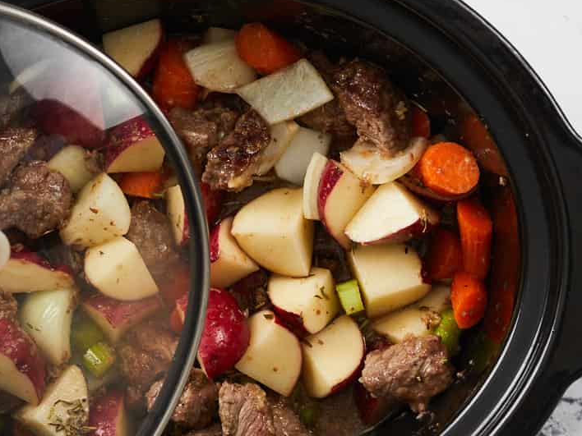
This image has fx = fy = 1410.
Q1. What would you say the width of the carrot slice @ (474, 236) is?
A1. about 1.5 cm

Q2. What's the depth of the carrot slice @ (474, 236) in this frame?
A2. about 65.3 cm

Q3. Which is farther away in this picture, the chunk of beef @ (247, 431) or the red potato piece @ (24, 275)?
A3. the chunk of beef

